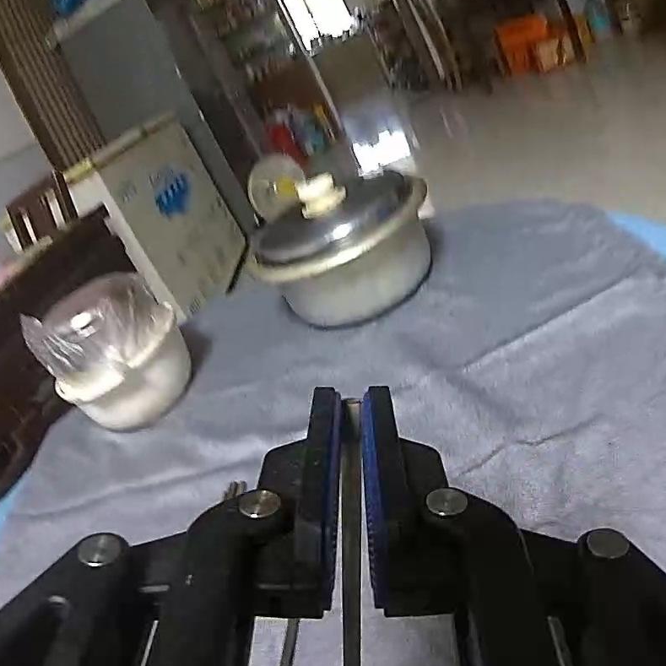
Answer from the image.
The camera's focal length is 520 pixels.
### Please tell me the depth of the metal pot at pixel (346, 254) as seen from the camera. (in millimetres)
About 505 mm.

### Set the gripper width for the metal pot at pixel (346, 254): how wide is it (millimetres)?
About 198 mm.

